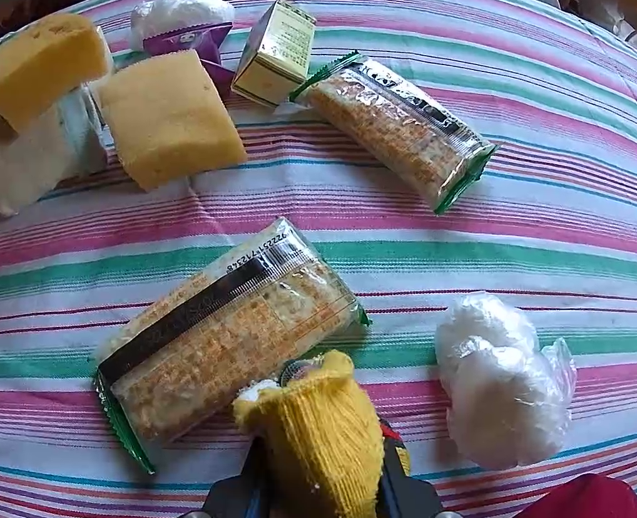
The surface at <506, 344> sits 123 mm from the camera.
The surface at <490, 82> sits 241 mm from the camera.
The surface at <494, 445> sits 117 mm from the camera.
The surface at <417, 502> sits 76 mm from the camera.
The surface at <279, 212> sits 183 mm from the camera.
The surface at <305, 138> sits 204 mm from the camera.
